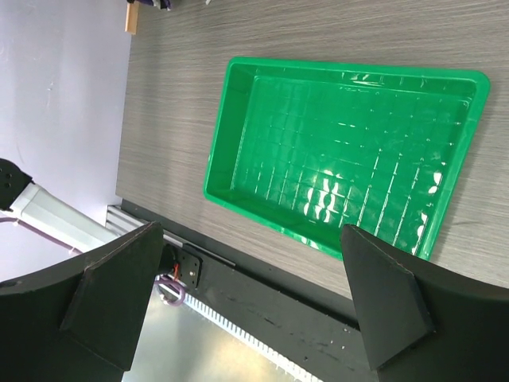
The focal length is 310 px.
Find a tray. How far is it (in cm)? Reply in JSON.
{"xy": [324, 146], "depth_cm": 48.0}
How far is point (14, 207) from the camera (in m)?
0.459
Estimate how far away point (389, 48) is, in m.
0.422
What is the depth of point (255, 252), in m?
0.570
